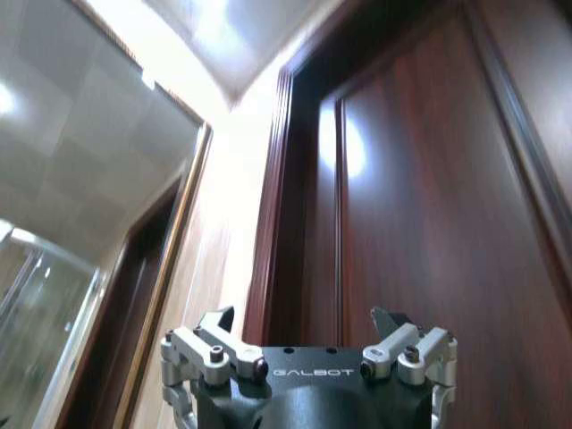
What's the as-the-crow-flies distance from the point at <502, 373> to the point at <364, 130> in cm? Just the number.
56.2
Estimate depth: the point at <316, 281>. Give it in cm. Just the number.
73.7
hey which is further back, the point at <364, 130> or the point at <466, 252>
point at <364, 130>
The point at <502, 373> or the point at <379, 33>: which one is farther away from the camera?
point at <379, 33>
